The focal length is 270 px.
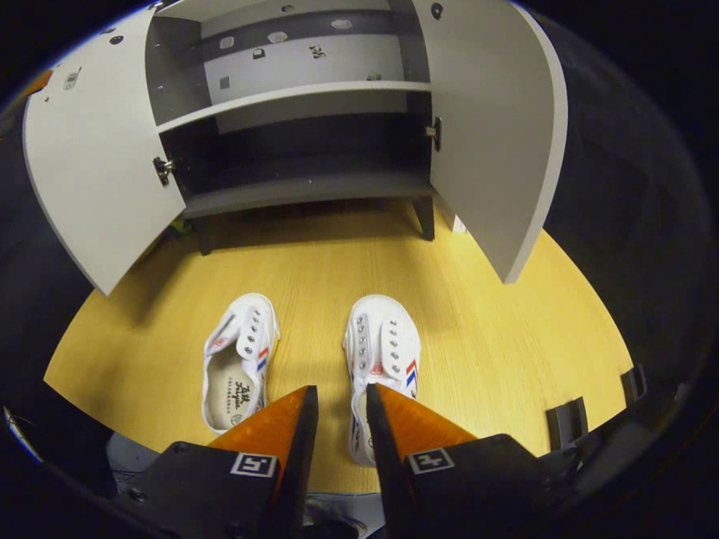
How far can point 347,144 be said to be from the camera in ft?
1.95

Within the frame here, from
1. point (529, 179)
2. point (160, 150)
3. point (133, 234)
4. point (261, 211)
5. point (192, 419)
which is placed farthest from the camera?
point (261, 211)

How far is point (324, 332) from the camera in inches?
13.47

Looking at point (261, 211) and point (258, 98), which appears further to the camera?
point (261, 211)

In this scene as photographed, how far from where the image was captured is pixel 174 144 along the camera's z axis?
0.34 m

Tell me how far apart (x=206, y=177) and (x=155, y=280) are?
0.29 meters

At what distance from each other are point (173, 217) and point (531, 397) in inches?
25.13

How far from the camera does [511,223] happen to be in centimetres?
20.2

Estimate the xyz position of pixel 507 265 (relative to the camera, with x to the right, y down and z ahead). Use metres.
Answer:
(0.141, -0.005, 0.215)

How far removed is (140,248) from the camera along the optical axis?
275 millimetres

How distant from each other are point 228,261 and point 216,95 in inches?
20.06

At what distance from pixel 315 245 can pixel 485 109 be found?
1.300 ft

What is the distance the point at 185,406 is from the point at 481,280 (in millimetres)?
506

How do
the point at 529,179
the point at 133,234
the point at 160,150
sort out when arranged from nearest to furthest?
the point at 529,179 → the point at 133,234 → the point at 160,150

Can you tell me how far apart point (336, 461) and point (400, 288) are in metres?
0.29

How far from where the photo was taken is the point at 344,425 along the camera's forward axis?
0.24 m

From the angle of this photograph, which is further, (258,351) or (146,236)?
(146,236)

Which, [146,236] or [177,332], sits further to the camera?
[177,332]

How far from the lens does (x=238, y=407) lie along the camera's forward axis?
0.751 feet

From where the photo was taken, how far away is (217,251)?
0.49 meters

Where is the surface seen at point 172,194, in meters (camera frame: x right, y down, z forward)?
(-0.327, -0.156, 0.351)

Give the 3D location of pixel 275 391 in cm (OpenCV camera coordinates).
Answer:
(-9.9, 17.1, 27.2)

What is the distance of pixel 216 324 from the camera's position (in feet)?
1.14
